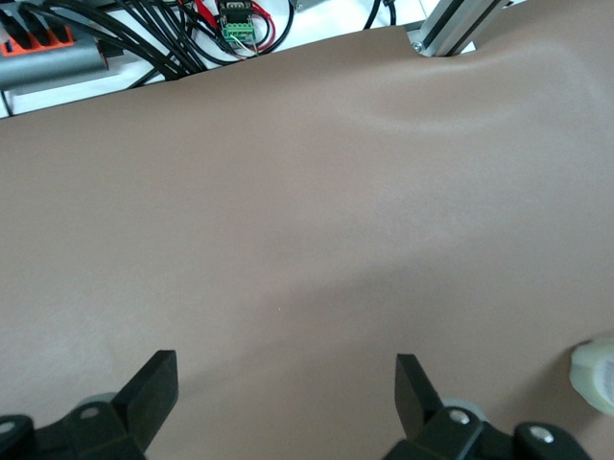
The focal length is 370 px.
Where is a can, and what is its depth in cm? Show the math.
Pixel: (596, 376)
Endpoints: (591, 340), (591, 405)
Size in the image = 405 − 340 = 65 px
True size ≈ 6.4 cm
Distance from the camera = focal length × true size / size in the image = 370 × 6.4 / 65 = 36.4 cm
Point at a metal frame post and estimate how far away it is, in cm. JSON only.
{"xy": [450, 25], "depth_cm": 36.5}
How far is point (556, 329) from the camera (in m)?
0.398
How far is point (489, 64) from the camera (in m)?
0.425
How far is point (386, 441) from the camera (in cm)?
35.2
